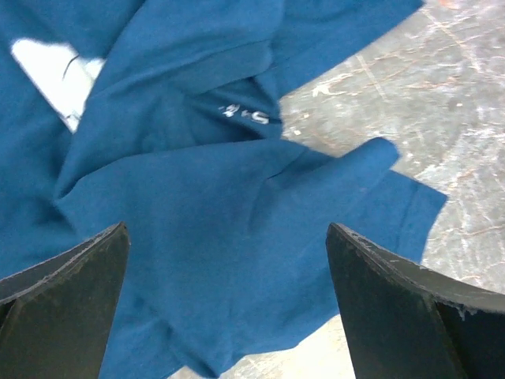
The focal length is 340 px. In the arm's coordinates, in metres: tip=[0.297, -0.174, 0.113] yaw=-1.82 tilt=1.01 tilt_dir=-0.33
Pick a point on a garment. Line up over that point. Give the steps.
Garment: pixel (85, 110)
Spot straight below the gripper: (217, 233)
Gap right in the image: about -0.080 m
Gap up in the image: about 0.074 m
Image right, in the arm's axes = (cos(yaw), sin(yaw)) = (cos(-1.82), sin(-1.82)) = (-0.247, -0.969)
Image up, in the arm's axes = (-sin(yaw), cos(yaw)) = (0.969, -0.247)
Move = gap right * image right + gap up * image up = -0.080 * (-0.247, -0.969) + 0.074 * (0.969, -0.247) = (0.091, 0.059) m
New position = tip + move = (0.297, -0.174) + (0.091, 0.059) = (0.388, -0.115) m
Distance to move = sqrt(0.091^2 + 0.059^2) = 0.108 m
Lined up already (within 0.02 m)? 0.108 >= 0.02, so no
